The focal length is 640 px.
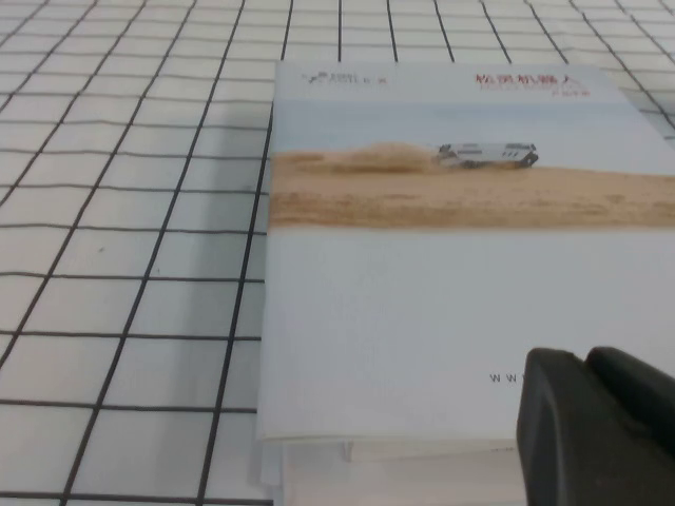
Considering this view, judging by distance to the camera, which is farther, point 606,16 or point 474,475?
point 606,16

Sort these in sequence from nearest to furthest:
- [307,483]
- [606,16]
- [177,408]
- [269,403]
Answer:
[269,403] < [307,483] < [177,408] < [606,16]

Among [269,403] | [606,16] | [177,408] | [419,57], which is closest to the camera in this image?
[269,403]

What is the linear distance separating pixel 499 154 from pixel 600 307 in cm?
11.3

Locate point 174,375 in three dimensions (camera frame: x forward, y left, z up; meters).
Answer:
(0.283, 0.069, -0.050)

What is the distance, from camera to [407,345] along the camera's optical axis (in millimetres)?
232

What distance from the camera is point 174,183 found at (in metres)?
0.40

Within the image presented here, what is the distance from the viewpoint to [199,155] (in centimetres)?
42.6

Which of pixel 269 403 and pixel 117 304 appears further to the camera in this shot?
pixel 117 304

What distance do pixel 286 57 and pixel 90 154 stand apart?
0.20 metres

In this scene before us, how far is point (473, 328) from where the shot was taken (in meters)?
0.24

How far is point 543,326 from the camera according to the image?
0.24 m

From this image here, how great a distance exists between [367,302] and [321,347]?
2.9cm

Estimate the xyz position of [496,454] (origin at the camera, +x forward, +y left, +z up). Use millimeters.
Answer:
(248, -64, -75)

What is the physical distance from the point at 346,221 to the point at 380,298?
0.163 ft

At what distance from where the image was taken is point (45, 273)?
335 mm

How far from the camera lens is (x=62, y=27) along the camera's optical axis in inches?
23.53

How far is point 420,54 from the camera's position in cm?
55.8

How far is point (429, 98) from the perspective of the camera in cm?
38.3

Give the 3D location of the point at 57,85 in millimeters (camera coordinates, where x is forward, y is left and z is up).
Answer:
(505, 214, 138)

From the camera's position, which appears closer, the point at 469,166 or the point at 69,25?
the point at 469,166

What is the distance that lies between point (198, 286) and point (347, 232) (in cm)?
9.3

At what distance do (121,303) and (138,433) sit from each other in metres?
0.08
